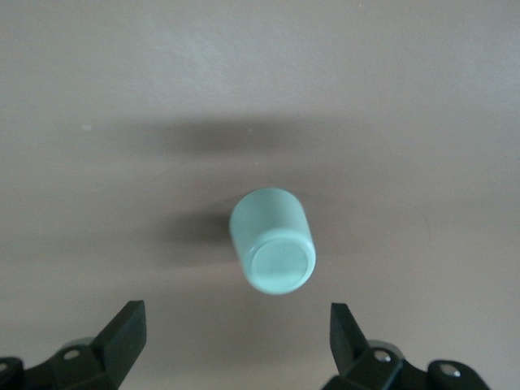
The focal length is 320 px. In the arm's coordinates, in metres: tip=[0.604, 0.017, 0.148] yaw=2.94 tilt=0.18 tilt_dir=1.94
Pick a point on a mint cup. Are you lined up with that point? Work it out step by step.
Mint cup: at (271, 240)
Spot straight below the gripper: (235, 231)
Offset right in the picture: about 0.026 m
Offset up in the picture: about 0.007 m (measured in the arm's xy plane; from this camera angle, the point appears below the landing spot)
Picture right, in the arm's axes = (cos(yaw), sin(yaw)) = (cos(2.94), sin(2.94)) = (-0.980, 0.200)
Picture up, in the arm's axes = (-sin(yaw), cos(yaw)) = (-0.200, -0.980)
Move = offset right * picture right + offset up * picture up = 0.026 * (-0.980, 0.200) + 0.007 * (-0.200, -0.980) = (-0.027, -0.002) m
New position = tip + move = (0.604, 0.017) + (-0.027, -0.002) = (0.577, 0.015) m
Distance to move = sqrt((-0.027)^2 + (-0.002)^2) = 0.027 m
Lined up (within 0.02 m)? 0.027 >= 0.02, so no
